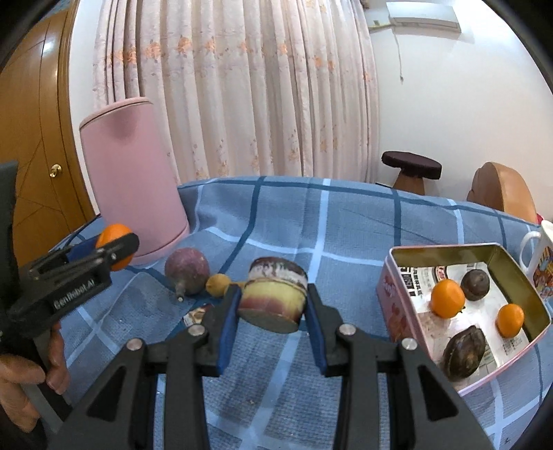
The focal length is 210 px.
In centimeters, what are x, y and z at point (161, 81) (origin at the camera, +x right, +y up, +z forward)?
(-49.0, 70.3, 67.4)

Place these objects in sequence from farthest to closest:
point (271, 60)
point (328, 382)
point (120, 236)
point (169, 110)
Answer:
point (271, 60) > point (169, 110) > point (120, 236) > point (328, 382)

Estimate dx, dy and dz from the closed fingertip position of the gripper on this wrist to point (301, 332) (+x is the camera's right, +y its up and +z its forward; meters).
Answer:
(0.026, -0.044, 0.037)

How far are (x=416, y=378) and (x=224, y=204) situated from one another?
0.330 m

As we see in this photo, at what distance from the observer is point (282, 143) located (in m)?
1.280

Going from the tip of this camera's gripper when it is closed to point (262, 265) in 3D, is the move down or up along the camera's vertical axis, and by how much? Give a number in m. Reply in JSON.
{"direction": "up", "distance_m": 0.022}

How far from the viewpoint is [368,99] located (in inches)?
66.15

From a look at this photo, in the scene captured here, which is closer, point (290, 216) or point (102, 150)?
point (102, 150)

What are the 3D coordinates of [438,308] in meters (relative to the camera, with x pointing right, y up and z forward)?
(0.161, -0.068, 0.145)

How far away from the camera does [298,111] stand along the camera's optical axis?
1238 millimetres

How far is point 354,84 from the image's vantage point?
1513mm

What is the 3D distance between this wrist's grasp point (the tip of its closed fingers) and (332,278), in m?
0.110

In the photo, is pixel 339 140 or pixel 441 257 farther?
pixel 339 140

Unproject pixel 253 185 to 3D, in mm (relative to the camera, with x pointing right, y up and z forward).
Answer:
(-26, 82, 330)

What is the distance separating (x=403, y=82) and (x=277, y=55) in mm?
1635

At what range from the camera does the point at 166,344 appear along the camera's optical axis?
0.234 ft

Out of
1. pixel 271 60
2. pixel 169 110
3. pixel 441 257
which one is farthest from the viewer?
pixel 271 60

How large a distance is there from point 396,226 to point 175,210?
32.0 centimetres

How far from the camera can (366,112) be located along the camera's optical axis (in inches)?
68.35

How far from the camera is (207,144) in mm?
1008

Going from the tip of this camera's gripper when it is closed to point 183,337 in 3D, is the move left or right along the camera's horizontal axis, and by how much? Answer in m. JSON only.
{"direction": "left", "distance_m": 0.035}

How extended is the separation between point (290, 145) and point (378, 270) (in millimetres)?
1209

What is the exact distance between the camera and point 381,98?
5.906 ft

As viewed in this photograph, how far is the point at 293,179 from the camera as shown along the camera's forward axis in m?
0.321

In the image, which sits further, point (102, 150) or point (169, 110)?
point (169, 110)

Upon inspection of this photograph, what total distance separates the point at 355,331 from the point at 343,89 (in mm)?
2074

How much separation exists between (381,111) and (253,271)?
2653 mm
